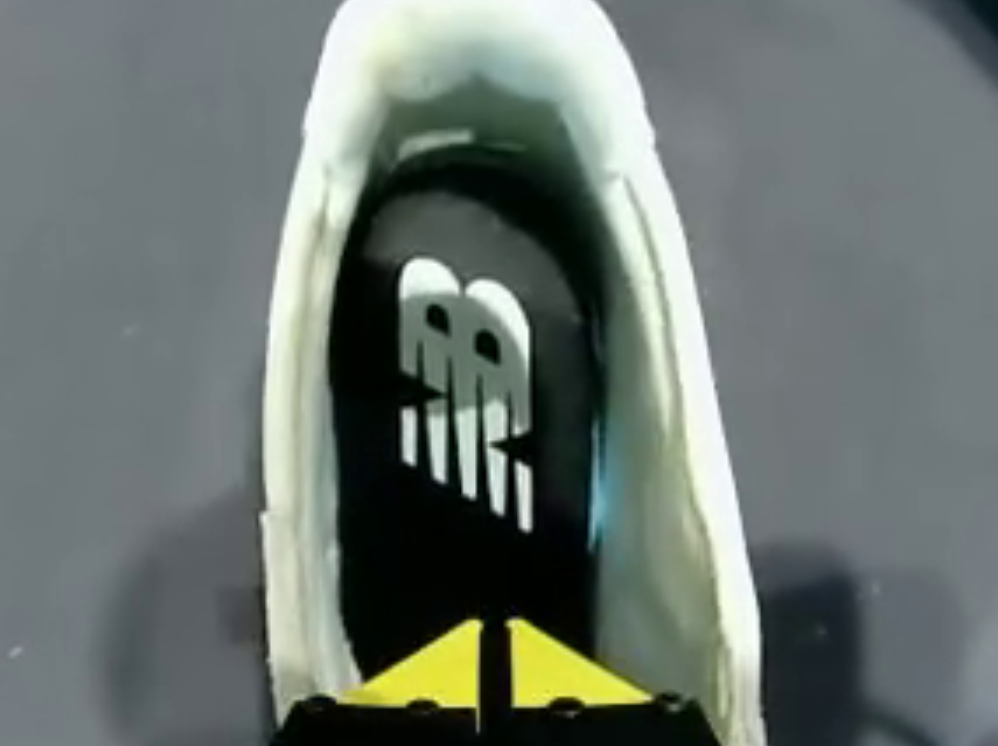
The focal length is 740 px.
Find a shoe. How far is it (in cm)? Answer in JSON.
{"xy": [491, 415], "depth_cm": 16.2}
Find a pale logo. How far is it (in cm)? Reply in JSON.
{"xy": [460, 334], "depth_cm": 16.2}
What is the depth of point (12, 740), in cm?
17.6
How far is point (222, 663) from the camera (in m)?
0.186
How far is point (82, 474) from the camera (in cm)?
19.2
